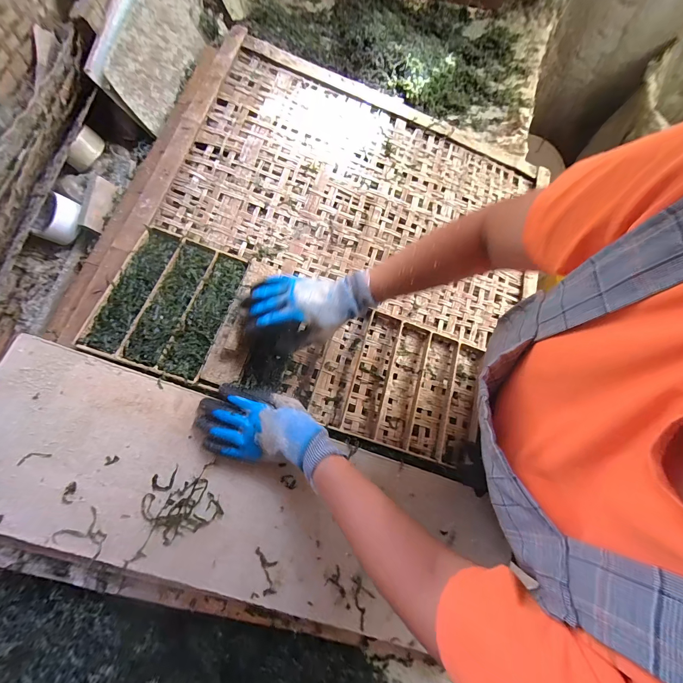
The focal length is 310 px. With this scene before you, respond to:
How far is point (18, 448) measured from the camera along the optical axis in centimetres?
41.5

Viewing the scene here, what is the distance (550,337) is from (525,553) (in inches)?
6.28

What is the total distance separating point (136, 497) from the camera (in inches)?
16.89

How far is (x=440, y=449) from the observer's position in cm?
53.9

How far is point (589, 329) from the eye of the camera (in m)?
0.207

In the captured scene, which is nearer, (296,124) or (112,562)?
(112,562)

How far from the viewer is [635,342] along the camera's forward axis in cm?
18.1

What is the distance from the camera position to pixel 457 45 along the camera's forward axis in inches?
34.32

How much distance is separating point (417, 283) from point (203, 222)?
412 mm

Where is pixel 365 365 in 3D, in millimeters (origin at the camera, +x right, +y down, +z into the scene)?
(45, 45, 574)

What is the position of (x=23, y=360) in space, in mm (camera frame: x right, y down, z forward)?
(-446, 26, 434)

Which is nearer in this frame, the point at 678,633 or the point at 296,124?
the point at 678,633

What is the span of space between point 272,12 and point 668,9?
1.129 metres

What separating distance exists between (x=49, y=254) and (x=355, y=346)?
596 mm

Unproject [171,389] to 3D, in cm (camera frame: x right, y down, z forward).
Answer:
(-25.5, 7.1, 46.2)

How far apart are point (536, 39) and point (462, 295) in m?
0.895

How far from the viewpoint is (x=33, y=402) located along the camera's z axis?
428 mm

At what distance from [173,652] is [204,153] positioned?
2.809 feet

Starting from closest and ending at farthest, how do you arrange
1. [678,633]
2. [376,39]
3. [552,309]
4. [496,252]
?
[678,633] → [552,309] → [496,252] → [376,39]

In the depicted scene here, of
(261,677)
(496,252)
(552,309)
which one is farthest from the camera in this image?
(261,677)

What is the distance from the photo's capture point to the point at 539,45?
903 millimetres

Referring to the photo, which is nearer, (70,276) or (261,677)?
(261,677)

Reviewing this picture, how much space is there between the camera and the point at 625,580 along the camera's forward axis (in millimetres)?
153
